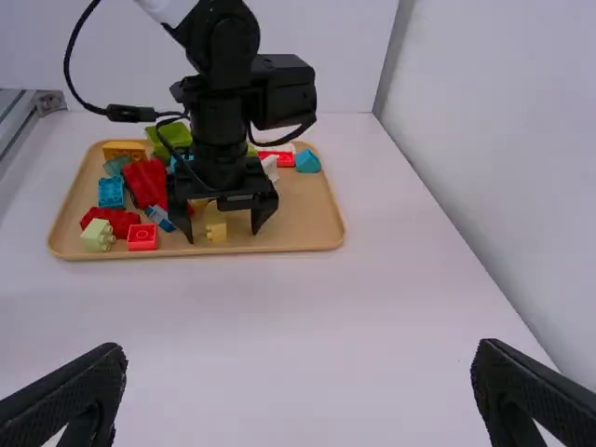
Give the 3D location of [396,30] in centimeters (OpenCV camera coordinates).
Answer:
(19.6, -39.9, 73.2)

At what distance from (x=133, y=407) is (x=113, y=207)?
0.881ft

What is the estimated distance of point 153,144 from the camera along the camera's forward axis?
56.0 centimetres

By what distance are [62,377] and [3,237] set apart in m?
0.493

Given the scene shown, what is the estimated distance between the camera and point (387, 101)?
2.634 feet

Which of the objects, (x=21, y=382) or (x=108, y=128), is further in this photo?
(x=108, y=128)

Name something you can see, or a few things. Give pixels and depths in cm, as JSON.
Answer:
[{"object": "yellow block", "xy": [216, 232], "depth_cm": 46.5}]

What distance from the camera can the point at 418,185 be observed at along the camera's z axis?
2.093ft

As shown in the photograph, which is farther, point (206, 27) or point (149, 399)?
point (149, 399)

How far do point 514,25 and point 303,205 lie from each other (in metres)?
0.364

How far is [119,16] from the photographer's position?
60.0cm

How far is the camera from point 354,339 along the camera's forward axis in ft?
1.314

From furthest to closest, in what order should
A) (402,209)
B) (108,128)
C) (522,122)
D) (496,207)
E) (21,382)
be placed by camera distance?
(108,128) → (402,209) → (496,207) → (522,122) → (21,382)

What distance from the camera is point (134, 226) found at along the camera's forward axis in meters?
0.449

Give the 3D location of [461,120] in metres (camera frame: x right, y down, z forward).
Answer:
(0.256, -0.170, 0.574)

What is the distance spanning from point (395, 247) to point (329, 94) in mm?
411

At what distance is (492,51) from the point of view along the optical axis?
1.653 feet

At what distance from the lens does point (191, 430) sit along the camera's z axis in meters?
0.316
